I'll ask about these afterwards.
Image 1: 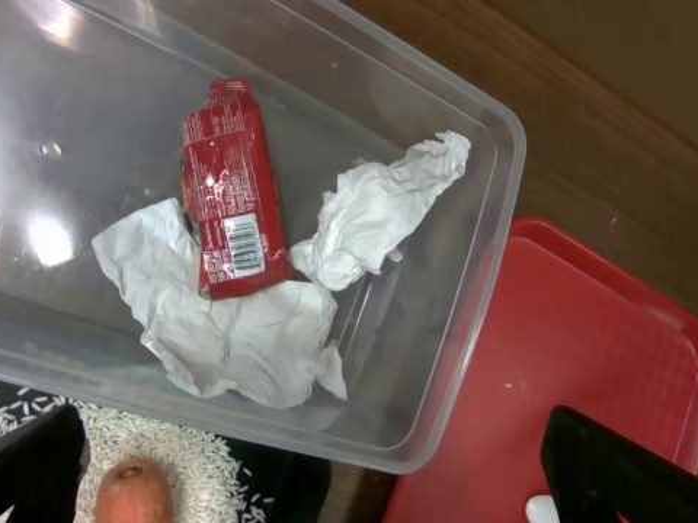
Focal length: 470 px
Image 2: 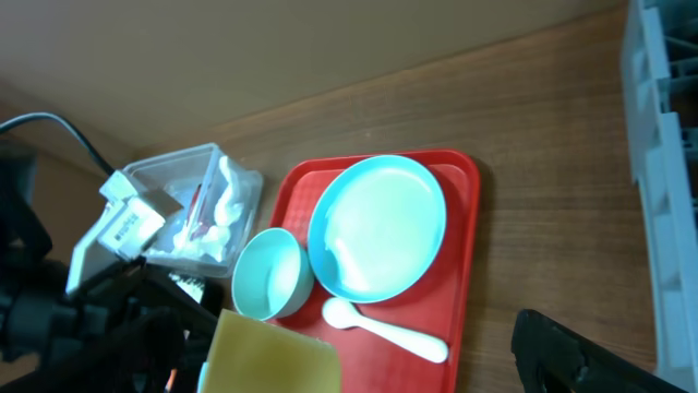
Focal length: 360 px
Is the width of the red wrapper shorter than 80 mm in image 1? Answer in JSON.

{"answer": true}

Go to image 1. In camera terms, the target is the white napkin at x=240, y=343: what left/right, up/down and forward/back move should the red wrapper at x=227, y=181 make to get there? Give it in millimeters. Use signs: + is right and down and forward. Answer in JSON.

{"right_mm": 5, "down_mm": 88, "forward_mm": 11}

